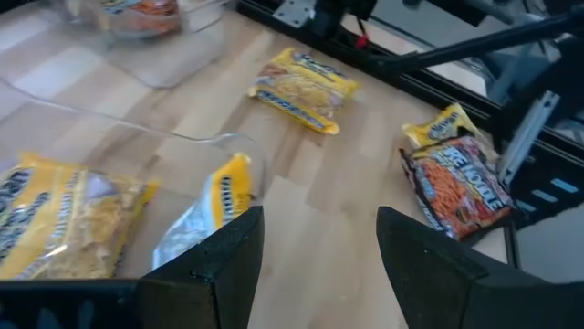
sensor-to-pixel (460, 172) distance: 0.365 m
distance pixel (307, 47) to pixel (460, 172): 0.323 m
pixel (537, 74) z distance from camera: 0.455 m
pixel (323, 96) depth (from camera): 0.400 m
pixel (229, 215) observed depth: 0.199 m
